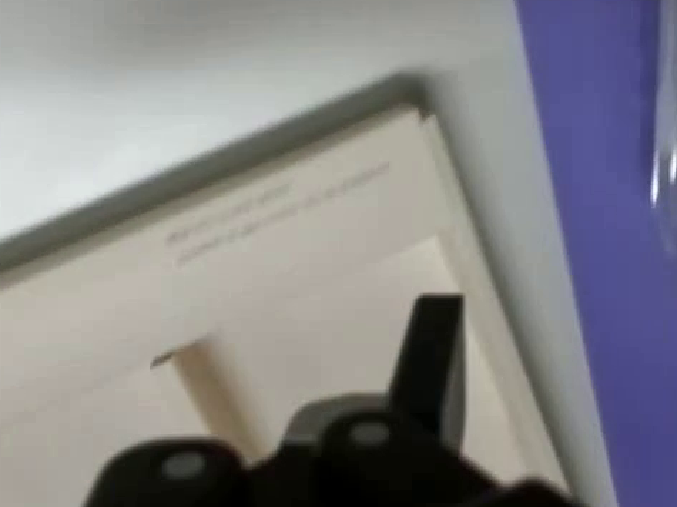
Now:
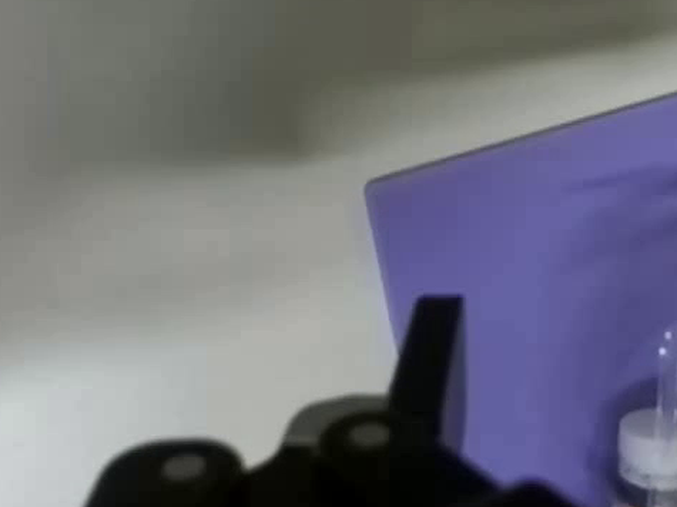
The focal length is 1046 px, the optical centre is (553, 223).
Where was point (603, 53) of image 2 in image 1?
out of view
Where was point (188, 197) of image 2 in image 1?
out of view
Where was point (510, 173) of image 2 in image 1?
out of view
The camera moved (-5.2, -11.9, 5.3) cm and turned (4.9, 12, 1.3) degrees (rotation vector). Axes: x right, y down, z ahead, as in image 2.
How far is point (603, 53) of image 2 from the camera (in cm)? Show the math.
Match in image 1: out of view, so can't triangulate
Depth ≈ 25.7 cm
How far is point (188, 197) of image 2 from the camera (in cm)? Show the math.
Match in image 1: out of view, so can't triangulate
Depth ≈ 21.3 cm
